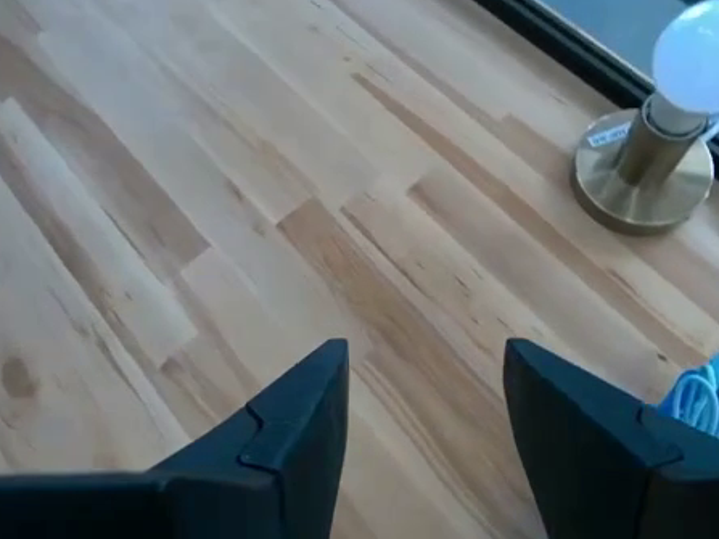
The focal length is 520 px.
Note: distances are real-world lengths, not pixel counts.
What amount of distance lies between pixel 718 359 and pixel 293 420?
28.0 cm

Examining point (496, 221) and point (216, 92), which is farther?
point (216, 92)

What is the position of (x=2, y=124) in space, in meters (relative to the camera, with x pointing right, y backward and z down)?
(-0.295, -0.441, -0.120)

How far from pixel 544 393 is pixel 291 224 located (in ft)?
1.073

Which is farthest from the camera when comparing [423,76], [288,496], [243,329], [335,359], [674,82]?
[423,76]

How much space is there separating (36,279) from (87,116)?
145 mm

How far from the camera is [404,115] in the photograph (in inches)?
16.89

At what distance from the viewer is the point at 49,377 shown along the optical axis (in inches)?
14.07

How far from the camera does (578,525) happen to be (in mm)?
73

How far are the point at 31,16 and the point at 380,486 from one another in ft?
1.672

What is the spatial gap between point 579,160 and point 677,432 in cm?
36.2

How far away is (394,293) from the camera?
37.1 cm

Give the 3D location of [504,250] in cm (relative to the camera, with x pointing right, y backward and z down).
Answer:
(10.7, -38.0, -1.4)

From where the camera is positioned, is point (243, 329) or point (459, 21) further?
point (459, 21)

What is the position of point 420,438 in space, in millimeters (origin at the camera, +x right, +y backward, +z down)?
(40, -332, 108)

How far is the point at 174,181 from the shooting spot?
0.414 m

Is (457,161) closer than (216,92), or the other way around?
(457,161)

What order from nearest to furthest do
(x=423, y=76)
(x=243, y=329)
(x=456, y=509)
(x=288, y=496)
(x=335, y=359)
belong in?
(x=288, y=496) → (x=335, y=359) → (x=456, y=509) → (x=243, y=329) → (x=423, y=76)

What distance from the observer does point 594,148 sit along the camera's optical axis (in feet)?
1.269

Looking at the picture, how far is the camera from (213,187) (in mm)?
410

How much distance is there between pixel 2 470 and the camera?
0.336m

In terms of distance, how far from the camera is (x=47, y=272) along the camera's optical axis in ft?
1.271

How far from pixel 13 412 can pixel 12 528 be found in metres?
0.380
